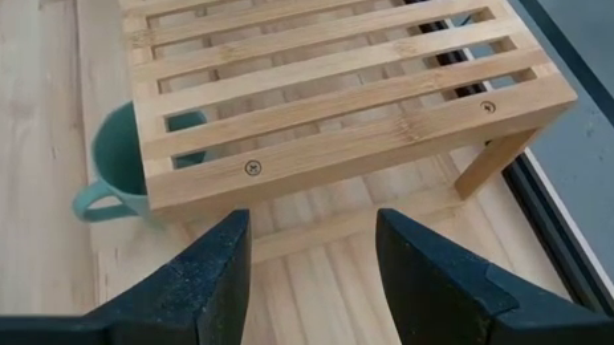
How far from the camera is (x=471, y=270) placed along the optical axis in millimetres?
76

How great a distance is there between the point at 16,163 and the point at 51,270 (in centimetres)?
11.9

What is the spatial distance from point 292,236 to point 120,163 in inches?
6.23

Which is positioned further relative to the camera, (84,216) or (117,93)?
(117,93)

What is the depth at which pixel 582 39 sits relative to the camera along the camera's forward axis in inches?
62.30

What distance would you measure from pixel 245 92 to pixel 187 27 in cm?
6.6

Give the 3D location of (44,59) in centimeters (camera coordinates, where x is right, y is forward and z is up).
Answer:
(-29.5, 45.9, 12.7)

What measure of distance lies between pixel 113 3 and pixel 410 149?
1.408ft

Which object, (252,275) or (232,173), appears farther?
(252,275)

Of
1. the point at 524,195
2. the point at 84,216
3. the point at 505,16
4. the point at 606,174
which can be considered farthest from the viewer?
the point at 606,174

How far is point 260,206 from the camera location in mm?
399

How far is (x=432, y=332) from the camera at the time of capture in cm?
8.1

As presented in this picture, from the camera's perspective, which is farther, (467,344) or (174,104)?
(174,104)

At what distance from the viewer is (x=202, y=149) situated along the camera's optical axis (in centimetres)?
23.3

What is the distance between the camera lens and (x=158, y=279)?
0.069m

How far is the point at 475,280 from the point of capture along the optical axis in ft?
0.236

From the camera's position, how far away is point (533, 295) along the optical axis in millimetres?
68

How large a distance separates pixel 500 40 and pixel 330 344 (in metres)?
0.256

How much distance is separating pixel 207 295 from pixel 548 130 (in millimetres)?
1539

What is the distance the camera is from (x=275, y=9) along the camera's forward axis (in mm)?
280

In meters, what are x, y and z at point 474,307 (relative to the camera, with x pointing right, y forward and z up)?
(0.025, 0.067, -0.020)

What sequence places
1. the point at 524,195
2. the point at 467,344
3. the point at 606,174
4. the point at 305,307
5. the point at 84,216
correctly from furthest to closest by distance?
the point at 606,174
the point at 524,195
the point at 305,307
the point at 84,216
the point at 467,344

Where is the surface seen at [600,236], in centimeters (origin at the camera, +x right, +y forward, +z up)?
(79.9, 123.7, -17.4)
